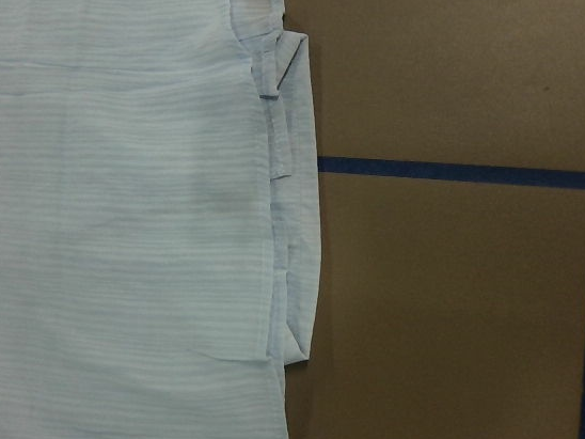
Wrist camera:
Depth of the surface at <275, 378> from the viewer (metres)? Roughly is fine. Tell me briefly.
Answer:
The surface at <275, 378> is at a depth of 0.29 metres.
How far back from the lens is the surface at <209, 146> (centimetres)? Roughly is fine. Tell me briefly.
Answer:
The surface at <209, 146> has a depth from the camera of 32 centimetres.
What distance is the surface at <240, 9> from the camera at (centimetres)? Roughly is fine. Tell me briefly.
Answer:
In this image, the depth of the surface at <240, 9> is roughly 32 centimetres.
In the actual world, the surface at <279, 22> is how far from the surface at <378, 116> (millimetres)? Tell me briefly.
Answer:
The surface at <279, 22> and the surface at <378, 116> sit about 89 millimetres from each other.
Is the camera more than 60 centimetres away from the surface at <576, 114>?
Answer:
no
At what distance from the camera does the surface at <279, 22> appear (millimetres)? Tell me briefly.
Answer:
The distance from the camera to the surface at <279, 22> is 313 millimetres.
